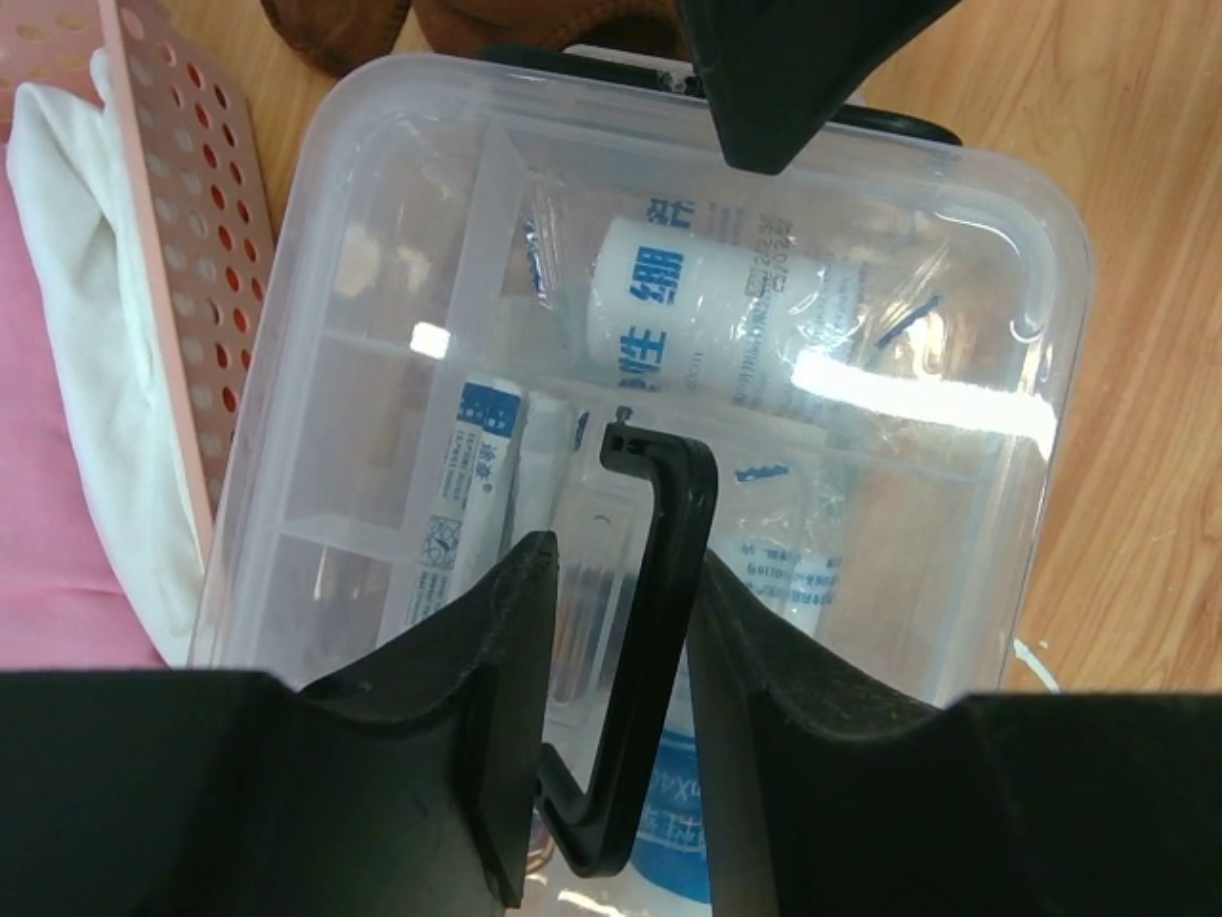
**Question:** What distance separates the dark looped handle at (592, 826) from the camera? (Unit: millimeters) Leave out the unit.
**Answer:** 118

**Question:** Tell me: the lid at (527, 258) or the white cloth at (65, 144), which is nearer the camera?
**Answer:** lid

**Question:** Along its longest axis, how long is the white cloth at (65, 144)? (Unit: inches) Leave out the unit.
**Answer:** 6.6

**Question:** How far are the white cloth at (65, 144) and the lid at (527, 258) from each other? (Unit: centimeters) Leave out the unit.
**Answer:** 16.5

